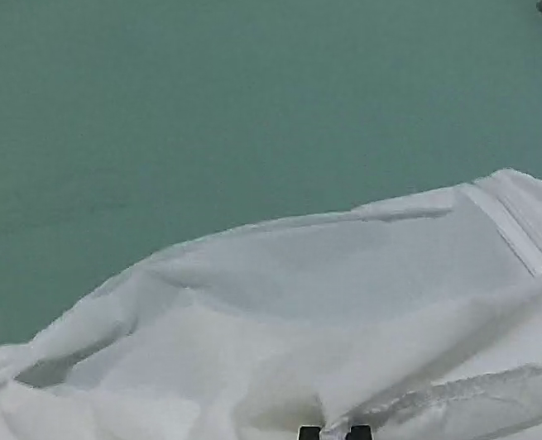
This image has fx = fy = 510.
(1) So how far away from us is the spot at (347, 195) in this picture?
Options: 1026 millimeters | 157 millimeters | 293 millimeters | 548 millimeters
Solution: 293 millimeters
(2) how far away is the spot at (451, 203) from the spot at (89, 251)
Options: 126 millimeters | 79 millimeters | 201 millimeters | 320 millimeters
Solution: 201 millimeters
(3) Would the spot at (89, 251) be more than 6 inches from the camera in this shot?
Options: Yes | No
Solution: Yes
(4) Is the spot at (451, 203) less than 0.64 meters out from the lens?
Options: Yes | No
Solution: Yes
